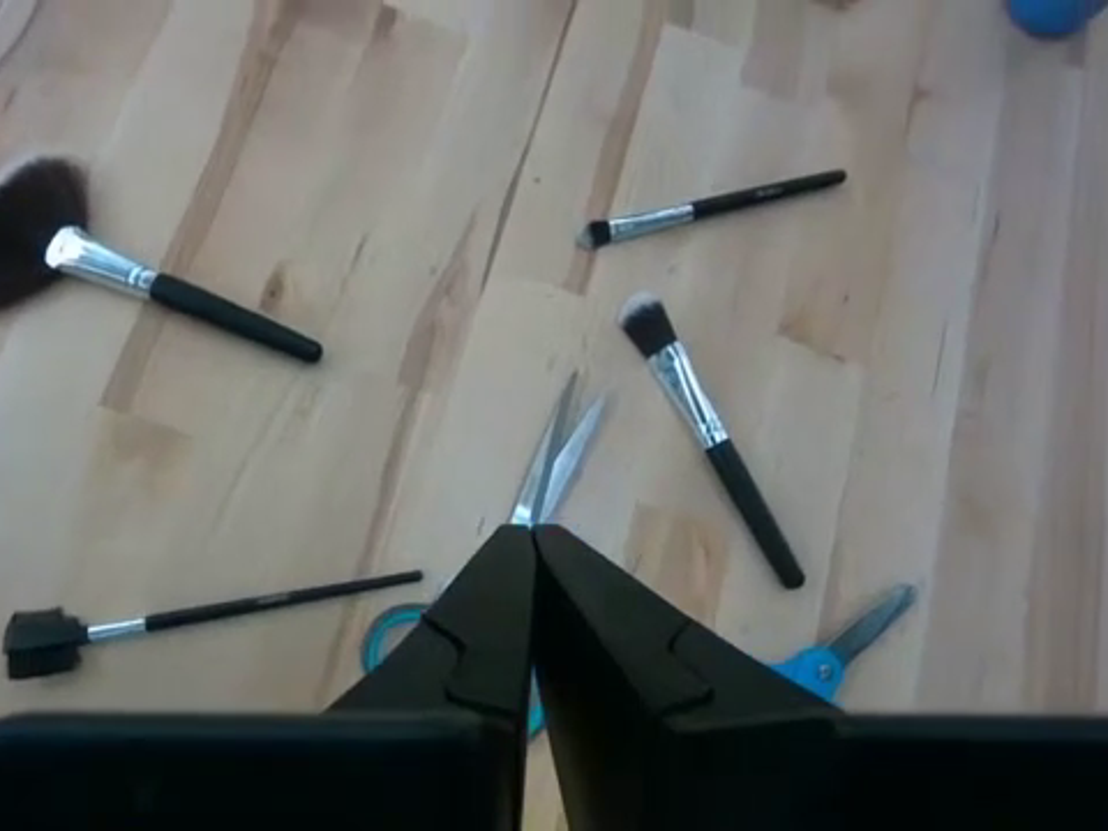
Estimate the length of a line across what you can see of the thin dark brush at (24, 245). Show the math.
Actual size ≈ 5.6 cm
Opposite edges: (24, 165), (24, 298)
Size in pixels = 298 − 165 = 133 px
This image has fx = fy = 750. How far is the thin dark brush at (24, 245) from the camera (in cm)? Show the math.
Distance = focal length × actual size ÷ size in pixels = 750 × 5.6 ÷ 133 = 31.6 cm
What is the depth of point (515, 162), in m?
0.340
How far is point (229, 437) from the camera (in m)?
0.298
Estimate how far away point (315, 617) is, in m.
0.286
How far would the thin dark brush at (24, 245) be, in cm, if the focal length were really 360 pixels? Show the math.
Distance = focal length × actual size ÷ size in pixels = 360 × 5.6 ÷ 133 = 15.2 cm
